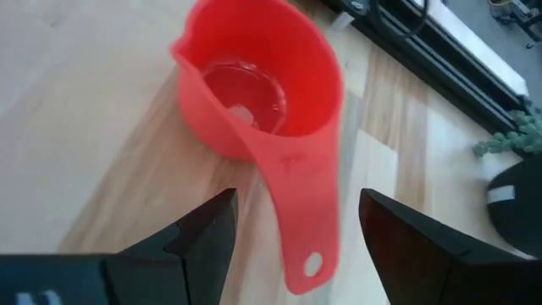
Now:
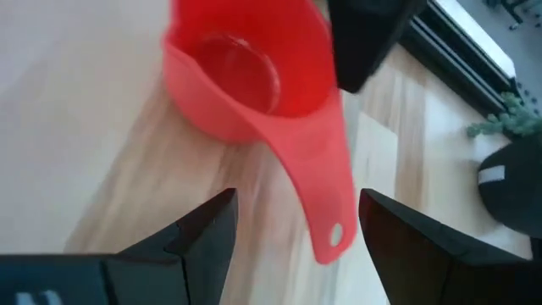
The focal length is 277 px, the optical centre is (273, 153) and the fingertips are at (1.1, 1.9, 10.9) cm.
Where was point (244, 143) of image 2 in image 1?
[238, 157]
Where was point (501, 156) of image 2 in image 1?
[510, 175]
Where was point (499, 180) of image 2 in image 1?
[509, 200]
